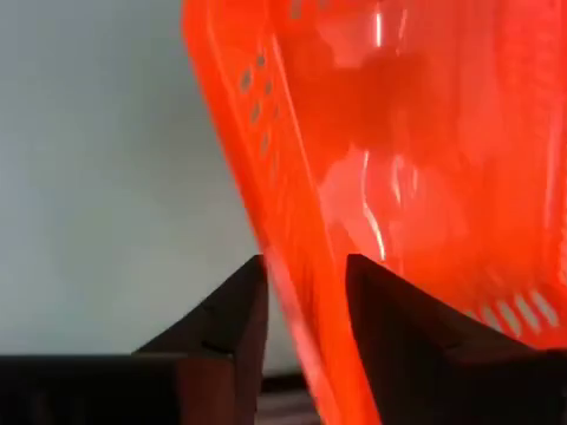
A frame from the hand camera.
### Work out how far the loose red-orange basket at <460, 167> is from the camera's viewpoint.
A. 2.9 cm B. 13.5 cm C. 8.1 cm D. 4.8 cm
B

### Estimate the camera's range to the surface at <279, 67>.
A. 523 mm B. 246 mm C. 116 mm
C

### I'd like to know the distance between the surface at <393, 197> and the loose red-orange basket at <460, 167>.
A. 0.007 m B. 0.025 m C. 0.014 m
B

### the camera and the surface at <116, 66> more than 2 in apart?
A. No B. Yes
B

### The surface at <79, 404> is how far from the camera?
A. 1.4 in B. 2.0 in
A

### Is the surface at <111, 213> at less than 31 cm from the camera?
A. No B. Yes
B

